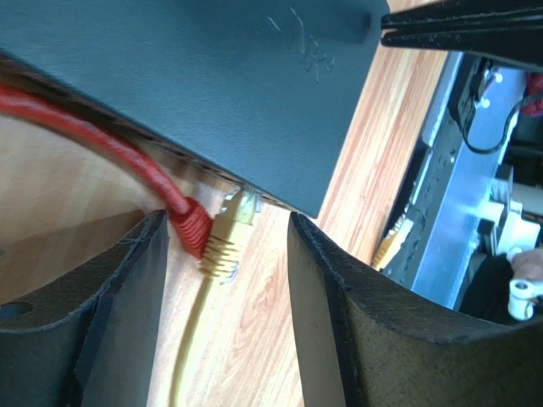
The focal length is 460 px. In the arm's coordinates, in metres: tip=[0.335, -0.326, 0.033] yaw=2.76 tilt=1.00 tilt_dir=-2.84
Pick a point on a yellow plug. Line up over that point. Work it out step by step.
Yellow plug: pixel (228, 236)
Spot straight below the gripper: (193, 214)
Error right in the image: about 0.009 m
Error up in the image: about -0.009 m
Image right, in the arm's axes = (cos(yaw), sin(yaw)) = (cos(2.76), sin(2.76)) = (-0.928, 0.372)
Image up, in the arm's axes = (-sin(yaw), cos(yaw)) = (-0.372, -0.928)
Move = error right * image right + error up * image up = 0.009 * (-0.928, 0.372) + (-0.009) * (-0.372, -0.928) = (-0.005, 0.012) m
Goal = tip + move = (0.335, -0.326) + (-0.005, 0.012) = (0.330, -0.314) m
Length of the move = sqrt((-0.005)^2 + 0.012^2) = 0.013 m
Lined up before moving (within 0.02 m)? 0.013 < 0.02, so yes
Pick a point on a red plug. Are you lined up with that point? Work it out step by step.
Red plug: pixel (193, 224)
Spot straight below the gripper: (193, 214)
Error right in the image: about 0.000 m
Error up in the image: about -0.004 m
Image right, in the arm's axes = (cos(yaw), sin(yaw)) = (cos(2.76), sin(2.76)) = (-0.928, 0.372)
Image up, in the arm's axes = (-sin(yaw), cos(yaw)) = (-0.372, -0.928)
Move = error right * image right + error up * image up = 0.000 * (-0.928, 0.372) + (-0.004) * (-0.372, -0.928) = (0.001, 0.004) m
Goal = tip + move = (0.335, -0.326) + (0.001, 0.004) = (0.336, -0.322) m
Length of the move = sqrt(0.001^2 + 0.004^2) = 0.004 m
Lined up (within 0.02 m)? 0.004 < 0.02, so yes
